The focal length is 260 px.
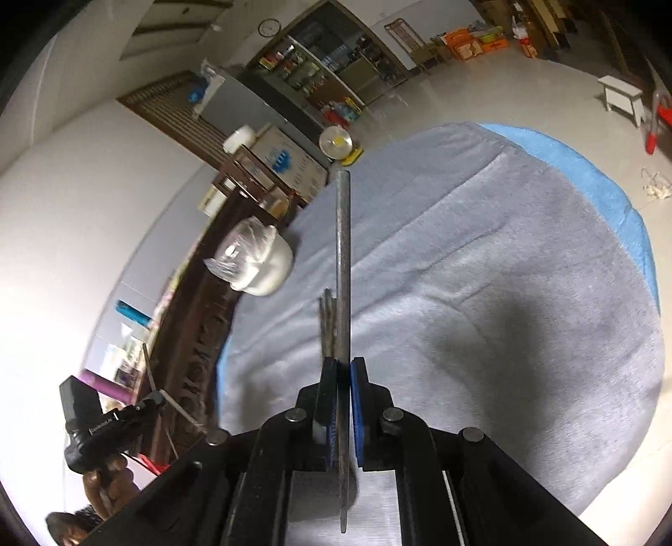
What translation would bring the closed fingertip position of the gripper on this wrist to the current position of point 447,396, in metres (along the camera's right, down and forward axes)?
(0.107, 0.065, 0.102)

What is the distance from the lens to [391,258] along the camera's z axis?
388 millimetres

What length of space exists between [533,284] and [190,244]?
2.103 m

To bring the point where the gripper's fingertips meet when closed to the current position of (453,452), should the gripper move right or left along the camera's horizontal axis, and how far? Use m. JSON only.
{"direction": "right", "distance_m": 0.036}

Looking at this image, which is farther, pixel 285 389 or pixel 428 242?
pixel 285 389

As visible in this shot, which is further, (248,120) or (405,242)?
(248,120)

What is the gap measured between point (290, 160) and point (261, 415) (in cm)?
228.0

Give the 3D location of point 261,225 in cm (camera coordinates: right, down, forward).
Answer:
(-19.3, -17.2, 59.1)

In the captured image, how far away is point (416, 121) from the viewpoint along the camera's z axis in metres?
2.063

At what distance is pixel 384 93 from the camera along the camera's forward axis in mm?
3336

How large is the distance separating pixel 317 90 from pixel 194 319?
14.611 ft

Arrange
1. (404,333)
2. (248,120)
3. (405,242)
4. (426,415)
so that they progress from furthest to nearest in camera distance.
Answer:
(248,120) > (405,242) > (404,333) > (426,415)

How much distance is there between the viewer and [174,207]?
5.645 ft

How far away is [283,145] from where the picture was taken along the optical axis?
213.3cm

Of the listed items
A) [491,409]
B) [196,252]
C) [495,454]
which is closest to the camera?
[495,454]

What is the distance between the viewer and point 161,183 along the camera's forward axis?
5.452ft

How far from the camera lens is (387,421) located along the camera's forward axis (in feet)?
0.260

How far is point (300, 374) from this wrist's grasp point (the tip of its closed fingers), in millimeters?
295

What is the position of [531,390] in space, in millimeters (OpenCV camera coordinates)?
(171, 85, 173)

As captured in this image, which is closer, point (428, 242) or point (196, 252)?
point (428, 242)

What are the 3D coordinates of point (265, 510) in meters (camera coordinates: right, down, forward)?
(-0.018, 0.051, 0.044)

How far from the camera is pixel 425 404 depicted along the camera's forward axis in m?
0.243

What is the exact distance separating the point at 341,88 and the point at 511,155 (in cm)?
447.7

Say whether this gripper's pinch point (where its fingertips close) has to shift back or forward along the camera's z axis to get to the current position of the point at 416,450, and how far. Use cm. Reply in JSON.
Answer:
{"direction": "back", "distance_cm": 6.5}

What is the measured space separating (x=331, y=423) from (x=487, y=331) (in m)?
0.218

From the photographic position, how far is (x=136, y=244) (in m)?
1.379

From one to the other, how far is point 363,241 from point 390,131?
254.0 cm
